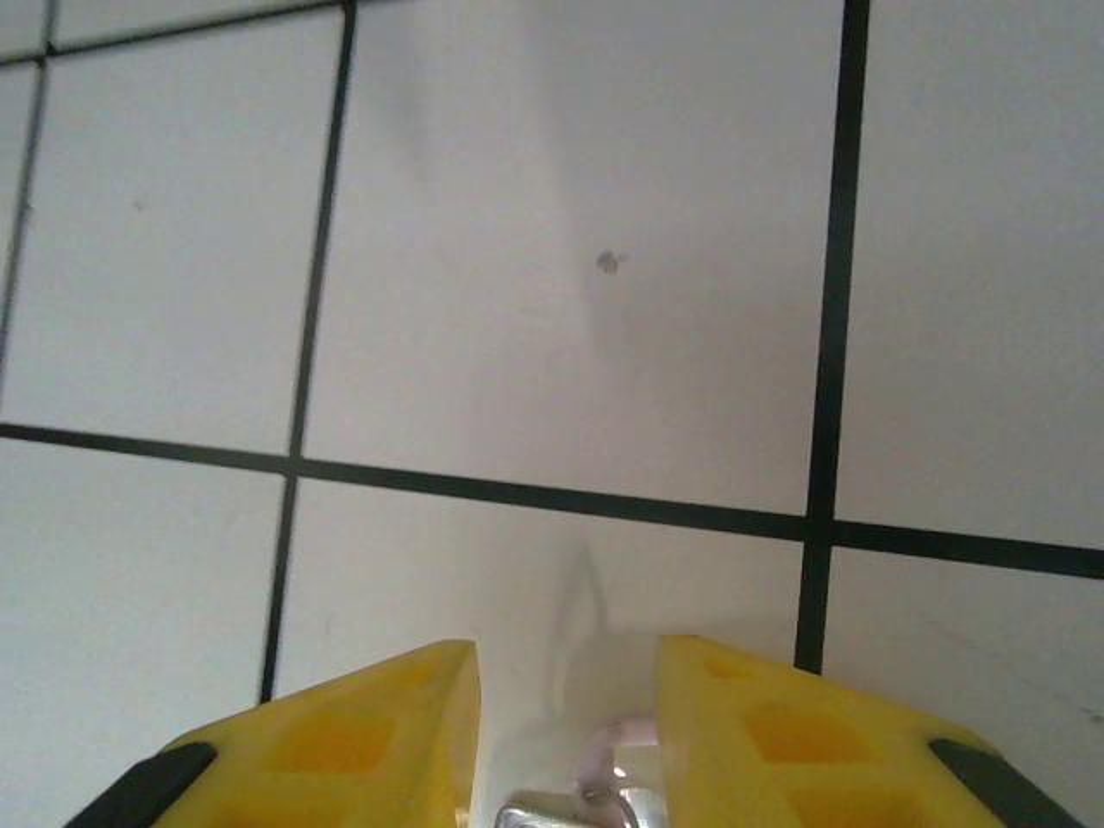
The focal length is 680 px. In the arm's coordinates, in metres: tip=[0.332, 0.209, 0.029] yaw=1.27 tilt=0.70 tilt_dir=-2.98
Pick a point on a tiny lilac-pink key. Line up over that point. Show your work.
Tiny lilac-pink key: pixel (587, 785)
Where the gripper would land: (609, 647)
Gap right in the image ≈ -0.005 m
Gap up in the image ≈ -0.022 m
Image right, in the arm's axes = (cos(yaw), sin(yaw)) = (cos(1.27), sin(1.27)) = (0.296, 0.955)
Image up, in the arm's axes = (-sin(yaw), cos(yaw)) = (-0.955, 0.296)
Move = gap right × image right + gap up × image up = -0.005 × (0.296, 0.955) + (-0.022) × (-0.955, 0.296) = (0.020, -0.011) m
Goal = tip + move = (0.332, 0.209) + (0.020, -0.011) = (0.352, 0.198) m
Length of the move = √(0.020² + (-0.011)²) = 0.023 m
Already lined up (within 0.02 m)? 0.023 ≥ 0.02, so no
